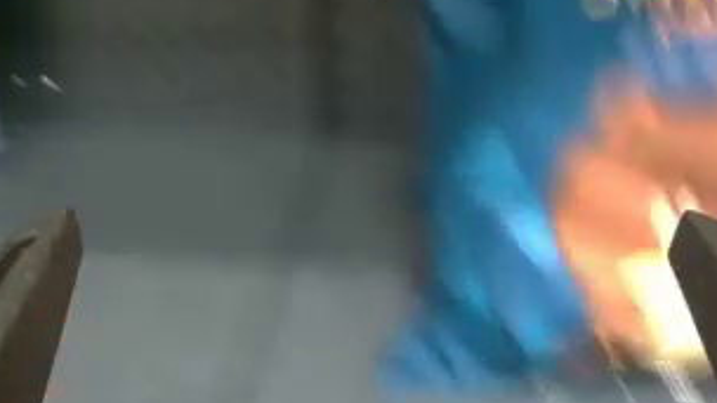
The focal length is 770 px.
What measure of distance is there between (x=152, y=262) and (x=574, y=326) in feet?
0.679

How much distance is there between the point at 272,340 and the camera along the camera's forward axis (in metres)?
0.328

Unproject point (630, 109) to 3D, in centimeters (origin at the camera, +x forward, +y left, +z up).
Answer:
(26.3, -9.1, 3.0)

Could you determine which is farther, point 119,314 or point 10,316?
point 119,314

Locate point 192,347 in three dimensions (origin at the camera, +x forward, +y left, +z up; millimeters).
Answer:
(324, 72, -63)

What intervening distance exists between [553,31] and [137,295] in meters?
0.216

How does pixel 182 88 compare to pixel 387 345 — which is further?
pixel 182 88

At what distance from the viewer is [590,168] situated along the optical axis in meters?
0.269

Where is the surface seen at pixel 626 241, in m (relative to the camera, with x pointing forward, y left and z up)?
(0.273, -0.094, -0.015)

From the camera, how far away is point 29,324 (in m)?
0.098

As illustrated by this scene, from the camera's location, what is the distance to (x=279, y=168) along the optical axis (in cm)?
45.9

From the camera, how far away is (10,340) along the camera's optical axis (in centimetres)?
9.2

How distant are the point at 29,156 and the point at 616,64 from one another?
358 millimetres

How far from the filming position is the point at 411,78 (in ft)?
1.584

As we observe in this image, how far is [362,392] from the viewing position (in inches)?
11.89

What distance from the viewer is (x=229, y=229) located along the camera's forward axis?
0.403m

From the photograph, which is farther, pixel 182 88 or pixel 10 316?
pixel 182 88

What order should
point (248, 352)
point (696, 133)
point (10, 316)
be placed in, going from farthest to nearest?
point (248, 352) > point (696, 133) > point (10, 316)

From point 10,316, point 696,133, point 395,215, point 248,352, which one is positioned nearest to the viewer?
point 10,316

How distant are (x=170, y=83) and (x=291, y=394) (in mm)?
269

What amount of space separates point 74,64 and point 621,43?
1.188 ft

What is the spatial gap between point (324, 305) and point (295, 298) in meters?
0.015

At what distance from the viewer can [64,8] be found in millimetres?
479
